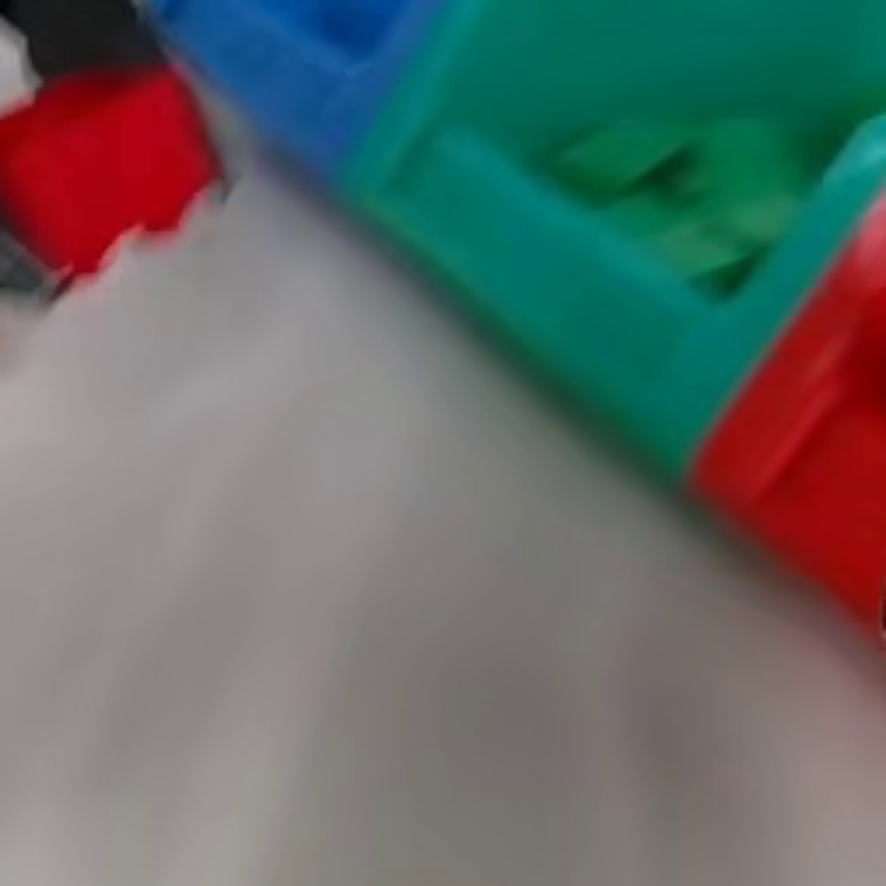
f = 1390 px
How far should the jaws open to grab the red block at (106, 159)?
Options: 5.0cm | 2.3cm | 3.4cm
3.4cm
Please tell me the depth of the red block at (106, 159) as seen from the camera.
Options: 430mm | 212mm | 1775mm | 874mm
212mm
